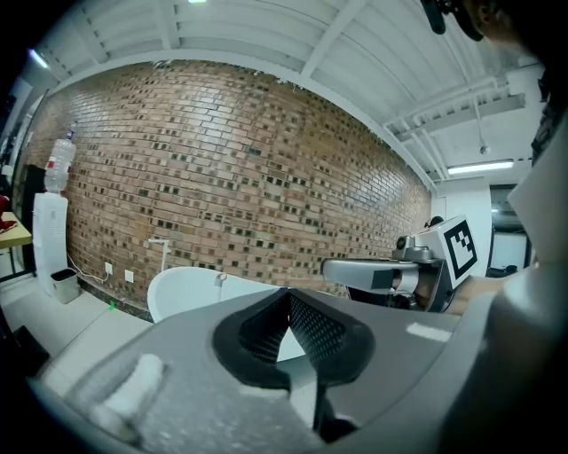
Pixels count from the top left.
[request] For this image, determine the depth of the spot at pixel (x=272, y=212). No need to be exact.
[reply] 0.98m
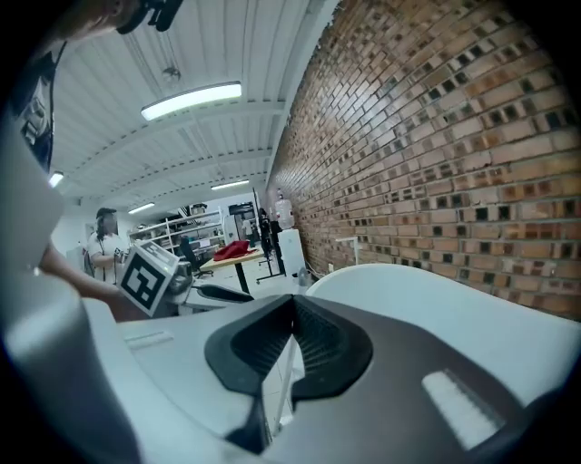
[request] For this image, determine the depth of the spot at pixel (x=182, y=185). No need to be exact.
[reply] 3.58m
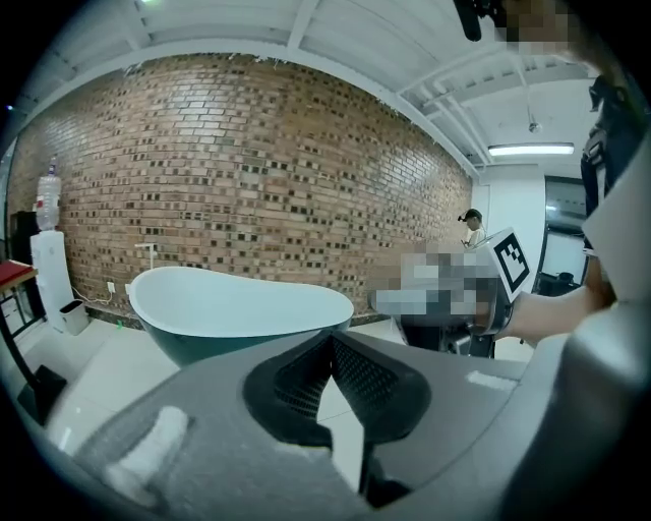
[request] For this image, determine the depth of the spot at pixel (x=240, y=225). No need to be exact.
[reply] 0.97m
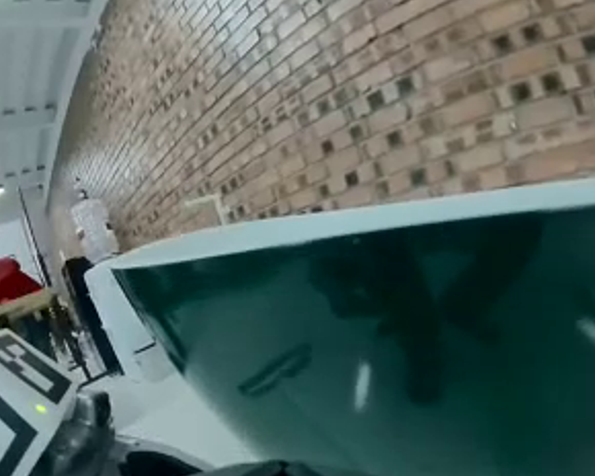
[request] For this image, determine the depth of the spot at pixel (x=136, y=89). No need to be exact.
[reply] 1.62m
